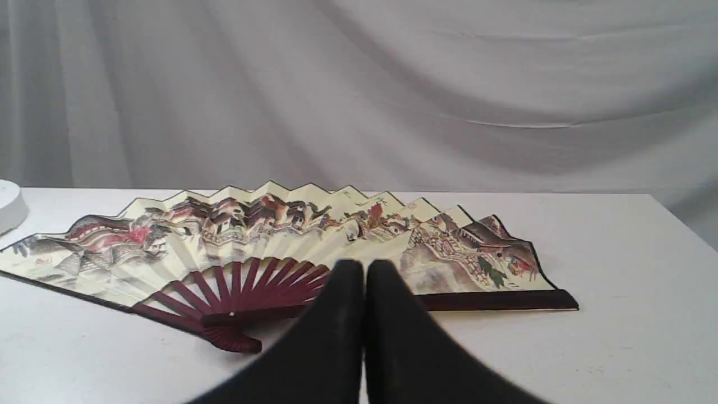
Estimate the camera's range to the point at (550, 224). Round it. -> 0.6m
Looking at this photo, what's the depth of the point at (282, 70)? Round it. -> 1.4m
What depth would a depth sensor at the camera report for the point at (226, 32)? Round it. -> 1.4m
